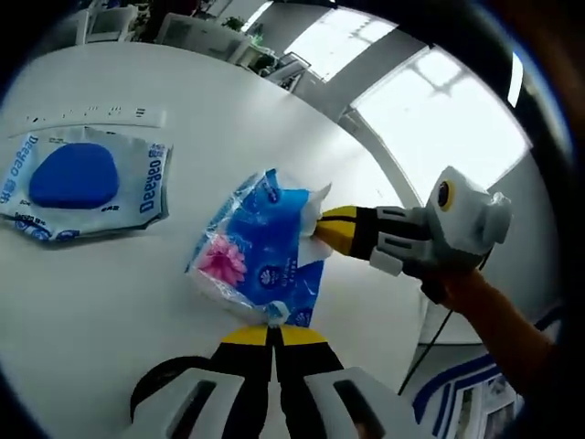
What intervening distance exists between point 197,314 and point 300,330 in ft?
0.292

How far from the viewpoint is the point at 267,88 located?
1.556 ft

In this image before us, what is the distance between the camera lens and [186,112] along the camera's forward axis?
232 mm

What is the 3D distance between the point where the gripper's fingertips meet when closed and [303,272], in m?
0.044

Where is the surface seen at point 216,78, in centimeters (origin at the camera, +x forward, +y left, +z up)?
(33.9, 15.9, 37.1)

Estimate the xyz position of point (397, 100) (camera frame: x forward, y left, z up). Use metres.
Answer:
(1.576, -1.339, 1.540)

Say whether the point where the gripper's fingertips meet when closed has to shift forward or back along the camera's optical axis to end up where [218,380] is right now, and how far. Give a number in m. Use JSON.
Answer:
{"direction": "back", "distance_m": 0.071}

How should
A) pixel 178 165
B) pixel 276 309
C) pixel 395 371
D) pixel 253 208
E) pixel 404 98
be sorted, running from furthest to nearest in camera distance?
1. pixel 404 98
2. pixel 395 371
3. pixel 178 165
4. pixel 253 208
5. pixel 276 309

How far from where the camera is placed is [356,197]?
1.439ft

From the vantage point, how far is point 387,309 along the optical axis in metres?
0.315

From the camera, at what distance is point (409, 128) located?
155.4cm

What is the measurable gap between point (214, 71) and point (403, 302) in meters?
0.749

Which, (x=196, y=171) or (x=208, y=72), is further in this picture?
(x=208, y=72)

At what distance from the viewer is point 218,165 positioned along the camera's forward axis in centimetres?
22.3

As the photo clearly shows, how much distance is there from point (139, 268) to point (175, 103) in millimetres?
261

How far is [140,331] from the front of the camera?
0.102 metres

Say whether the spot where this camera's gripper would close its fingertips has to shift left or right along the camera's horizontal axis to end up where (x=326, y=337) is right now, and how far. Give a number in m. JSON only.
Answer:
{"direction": "right", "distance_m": 0.055}

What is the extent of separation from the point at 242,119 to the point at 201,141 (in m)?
0.122

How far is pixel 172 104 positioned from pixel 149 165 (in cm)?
15.5

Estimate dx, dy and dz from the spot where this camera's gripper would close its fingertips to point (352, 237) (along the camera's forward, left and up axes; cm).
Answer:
(4.2, -6.5, 4.6)

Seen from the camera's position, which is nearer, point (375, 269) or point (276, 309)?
point (276, 309)

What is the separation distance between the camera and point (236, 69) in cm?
44.2

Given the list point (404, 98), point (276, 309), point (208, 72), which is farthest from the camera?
point (404, 98)

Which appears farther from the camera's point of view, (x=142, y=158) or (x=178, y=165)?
(x=178, y=165)

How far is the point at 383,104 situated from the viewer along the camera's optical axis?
1.720 m

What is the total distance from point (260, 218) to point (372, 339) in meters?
0.264

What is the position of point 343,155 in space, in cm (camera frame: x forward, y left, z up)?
(53.1, -18.2, 22.9)
